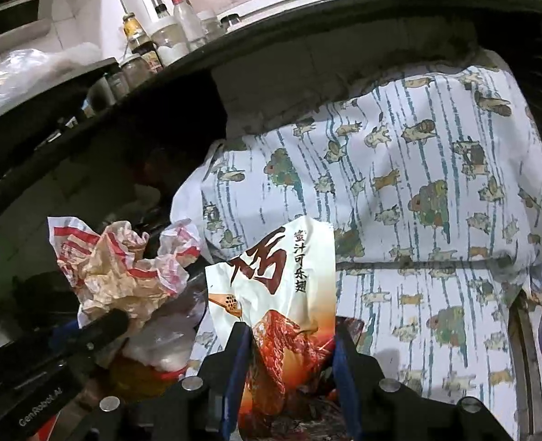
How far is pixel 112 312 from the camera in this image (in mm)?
168

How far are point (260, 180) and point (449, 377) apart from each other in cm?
46.7

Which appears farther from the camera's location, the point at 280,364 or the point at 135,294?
the point at 135,294

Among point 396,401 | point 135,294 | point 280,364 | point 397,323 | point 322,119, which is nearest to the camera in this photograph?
point 396,401

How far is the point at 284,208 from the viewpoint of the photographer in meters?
0.501

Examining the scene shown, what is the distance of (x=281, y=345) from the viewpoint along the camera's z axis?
3.98 inches

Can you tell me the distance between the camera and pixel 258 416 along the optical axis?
96 millimetres

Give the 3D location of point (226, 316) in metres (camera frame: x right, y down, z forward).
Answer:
(-0.022, 0.047, 0.131)

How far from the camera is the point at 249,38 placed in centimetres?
34.7

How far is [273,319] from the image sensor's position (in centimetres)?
10.7

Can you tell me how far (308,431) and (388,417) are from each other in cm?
4.9

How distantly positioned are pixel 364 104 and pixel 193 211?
37.3 centimetres

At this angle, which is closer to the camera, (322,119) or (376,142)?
(376,142)

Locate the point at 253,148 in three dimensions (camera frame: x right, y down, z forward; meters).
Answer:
(-0.037, -0.147, 0.562)

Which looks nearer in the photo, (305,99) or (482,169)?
(482,169)

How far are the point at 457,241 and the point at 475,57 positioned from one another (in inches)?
12.14

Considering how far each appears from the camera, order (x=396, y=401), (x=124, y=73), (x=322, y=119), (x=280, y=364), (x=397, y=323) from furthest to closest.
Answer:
(x=124, y=73) > (x=322, y=119) > (x=397, y=323) > (x=280, y=364) > (x=396, y=401)

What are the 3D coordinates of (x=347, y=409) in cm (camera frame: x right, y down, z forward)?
(2.3, 5.8, 7.0)

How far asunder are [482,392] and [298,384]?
0.347 metres

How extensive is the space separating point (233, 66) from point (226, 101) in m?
0.112

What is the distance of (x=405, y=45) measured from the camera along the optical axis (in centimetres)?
51.5

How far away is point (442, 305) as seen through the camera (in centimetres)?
38.2

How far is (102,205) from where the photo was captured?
83.5 cm
